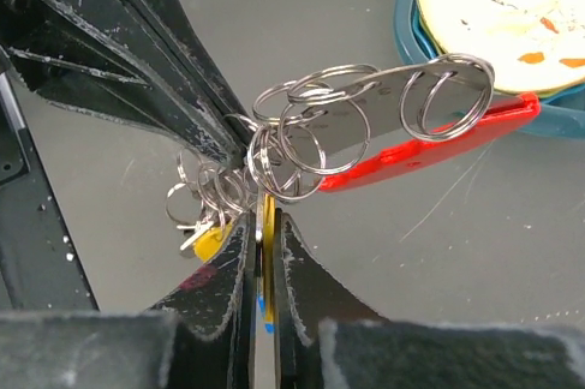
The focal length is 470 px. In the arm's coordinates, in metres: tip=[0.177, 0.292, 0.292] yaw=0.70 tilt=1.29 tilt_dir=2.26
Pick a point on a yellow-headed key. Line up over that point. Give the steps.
Yellow-headed key: pixel (268, 226)
Where the gripper would land: (267, 311)
Error right in the picture ≈ 0.000 m
Error up in the picture ≈ -0.006 m (measured parallel to the ground, though from here the point appears above the landing spot)
Picture right, in the arm's axes = (cos(yaw), sin(yaw)) = (cos(0.70), sin(0.70)) = (0.765, 0.644)
Picture up, in the arm's axes = (-sin(yaw), cos(yaw)) = (-0.644, 0.765)
Move = error right * picture right + error up * picture up = 0.000 * (0.765, 0.644) + (-0.006) * (-0.644, 0.765) = (0.004, -0.005) m
New position = tip + move = (0.177, 0.292) + (0.004, -0.005) = (0.181, 0.287) m
Length of the move = sqrt(0.004^2 + (-0.005)^2) = 0.006 m
Lined up before moving (within 0.02 m)? 0.006 < 0.02, so yes
